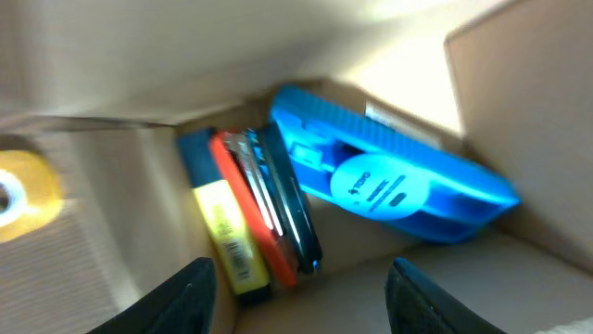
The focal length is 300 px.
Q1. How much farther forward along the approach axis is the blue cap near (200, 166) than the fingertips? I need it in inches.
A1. About 3.5 inches.

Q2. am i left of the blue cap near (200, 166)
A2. Nope.

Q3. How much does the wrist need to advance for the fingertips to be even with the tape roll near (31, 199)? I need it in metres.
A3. About 0.082 metres.

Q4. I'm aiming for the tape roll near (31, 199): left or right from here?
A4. Left.

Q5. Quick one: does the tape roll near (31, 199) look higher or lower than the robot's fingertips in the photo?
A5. Higher.

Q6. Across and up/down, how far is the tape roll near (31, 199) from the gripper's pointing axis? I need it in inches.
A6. Left 6.3 inches; down 1.0 inches.

